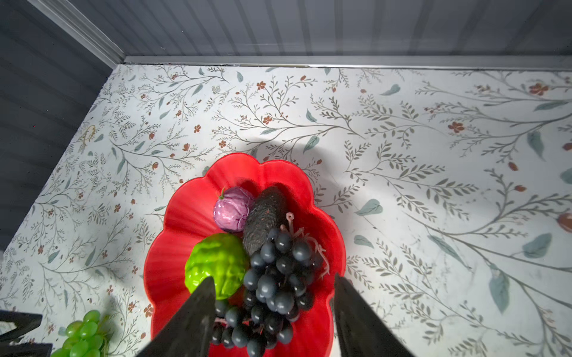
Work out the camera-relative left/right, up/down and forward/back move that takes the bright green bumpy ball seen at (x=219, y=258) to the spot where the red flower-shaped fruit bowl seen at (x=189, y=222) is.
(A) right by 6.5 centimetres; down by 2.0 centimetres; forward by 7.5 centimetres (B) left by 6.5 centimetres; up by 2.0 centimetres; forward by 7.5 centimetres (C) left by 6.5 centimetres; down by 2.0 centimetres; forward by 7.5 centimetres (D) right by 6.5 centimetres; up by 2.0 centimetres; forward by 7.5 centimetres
B
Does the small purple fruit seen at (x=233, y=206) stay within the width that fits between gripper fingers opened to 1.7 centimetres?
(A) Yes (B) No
B
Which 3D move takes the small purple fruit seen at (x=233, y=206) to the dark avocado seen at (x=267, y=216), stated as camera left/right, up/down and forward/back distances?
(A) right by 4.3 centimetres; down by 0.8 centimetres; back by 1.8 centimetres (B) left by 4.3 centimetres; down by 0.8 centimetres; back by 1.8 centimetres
A
